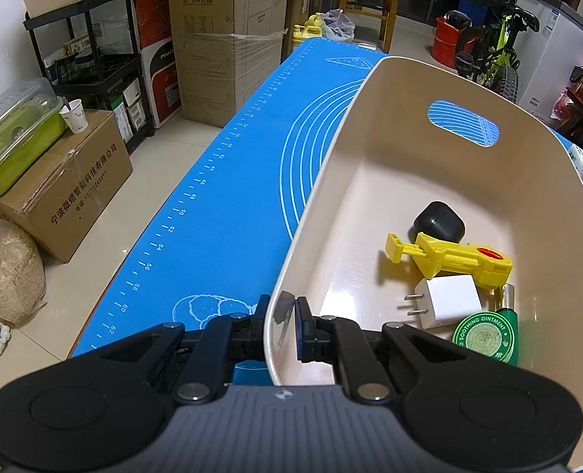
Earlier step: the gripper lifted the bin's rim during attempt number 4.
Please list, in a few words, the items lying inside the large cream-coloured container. Yellow toy-like object, white plug adapter, round green tin, black rounded object, green object
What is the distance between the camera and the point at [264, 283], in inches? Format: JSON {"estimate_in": 8.7}
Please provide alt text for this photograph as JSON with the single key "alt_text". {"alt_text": "A black gripper at the rim of a cream-coloured bin holding several small objects, set on a blue mat with cardboard boxes in the background."}
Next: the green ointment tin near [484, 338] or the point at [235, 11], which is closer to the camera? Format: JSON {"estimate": "green ointment tin near [484, 338]"}
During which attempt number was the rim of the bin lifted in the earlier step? The rim of the bin was lifted during attempt number 4.
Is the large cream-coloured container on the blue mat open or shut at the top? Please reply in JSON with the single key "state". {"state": "open"}
